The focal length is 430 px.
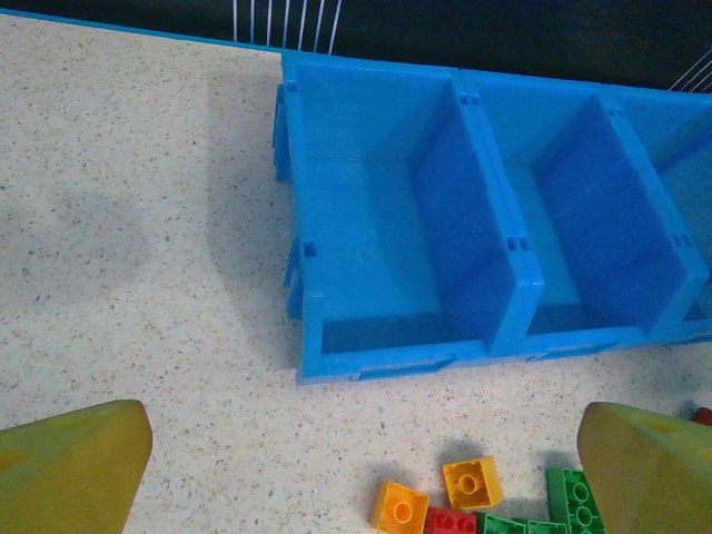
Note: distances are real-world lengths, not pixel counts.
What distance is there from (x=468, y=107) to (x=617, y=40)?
35.2cm

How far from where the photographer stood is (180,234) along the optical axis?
367 millimetres

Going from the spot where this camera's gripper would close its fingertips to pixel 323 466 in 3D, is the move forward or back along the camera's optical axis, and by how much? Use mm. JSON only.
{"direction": "forward", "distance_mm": 222}

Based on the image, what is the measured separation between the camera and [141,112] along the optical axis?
16.16 inches

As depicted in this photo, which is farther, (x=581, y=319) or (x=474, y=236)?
(x=581, y=319)

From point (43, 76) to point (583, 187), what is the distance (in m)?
0.523

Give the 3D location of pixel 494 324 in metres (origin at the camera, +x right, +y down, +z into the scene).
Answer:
(0.098, 0.041, 0.306)

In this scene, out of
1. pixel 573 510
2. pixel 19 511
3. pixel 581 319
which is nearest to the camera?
pixel 19 511

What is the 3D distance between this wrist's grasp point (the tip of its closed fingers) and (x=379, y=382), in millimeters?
266

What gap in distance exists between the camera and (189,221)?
374 mm

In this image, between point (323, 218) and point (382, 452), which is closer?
point (382, 452)

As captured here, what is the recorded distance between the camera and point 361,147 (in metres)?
0.412

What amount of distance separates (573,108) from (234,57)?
0.352 meters

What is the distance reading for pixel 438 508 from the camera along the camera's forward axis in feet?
0.996

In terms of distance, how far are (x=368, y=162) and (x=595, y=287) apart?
0.813 feet

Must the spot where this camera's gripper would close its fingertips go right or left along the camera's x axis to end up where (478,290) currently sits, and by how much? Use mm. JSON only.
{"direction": "right", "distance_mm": 92}

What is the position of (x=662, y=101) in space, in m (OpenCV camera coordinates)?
(0.299, -0.161, 0.418)

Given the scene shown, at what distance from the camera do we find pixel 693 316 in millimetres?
454

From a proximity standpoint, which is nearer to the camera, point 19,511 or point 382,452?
point 19,511

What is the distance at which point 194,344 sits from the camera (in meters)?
0.331

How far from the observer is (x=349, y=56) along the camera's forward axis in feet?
1.748

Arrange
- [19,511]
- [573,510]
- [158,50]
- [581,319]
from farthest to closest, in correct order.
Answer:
[158,50] → [581,319] → [573,510] → [19,511]

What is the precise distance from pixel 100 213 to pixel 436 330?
30.2 centimetres

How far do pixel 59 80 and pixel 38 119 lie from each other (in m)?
0.050

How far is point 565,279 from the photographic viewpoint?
0.434 meters

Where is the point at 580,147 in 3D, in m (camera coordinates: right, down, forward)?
(0.218, -0.115, 0.417)

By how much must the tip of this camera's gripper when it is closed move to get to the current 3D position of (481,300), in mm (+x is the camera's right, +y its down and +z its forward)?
(92, -8, 231)
